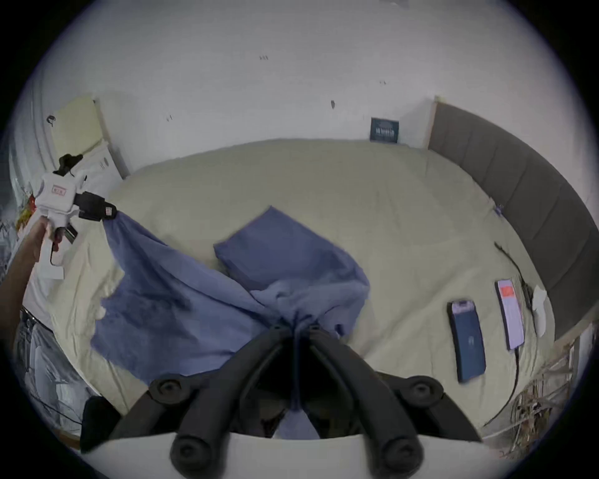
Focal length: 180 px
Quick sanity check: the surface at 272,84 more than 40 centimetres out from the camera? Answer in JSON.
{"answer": true}

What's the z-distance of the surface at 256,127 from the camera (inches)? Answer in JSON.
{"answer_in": 32.9}

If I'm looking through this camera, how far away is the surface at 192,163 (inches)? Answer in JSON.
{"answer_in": 28.4}

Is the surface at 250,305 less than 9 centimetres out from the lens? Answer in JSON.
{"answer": false}

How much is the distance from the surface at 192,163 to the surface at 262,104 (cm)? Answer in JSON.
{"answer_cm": 47.5}

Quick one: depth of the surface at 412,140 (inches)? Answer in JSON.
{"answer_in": 32.7}

